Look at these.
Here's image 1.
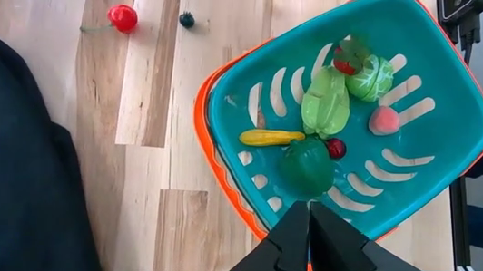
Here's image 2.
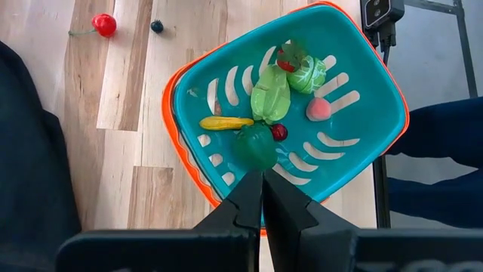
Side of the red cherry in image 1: right.
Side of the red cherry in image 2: left.
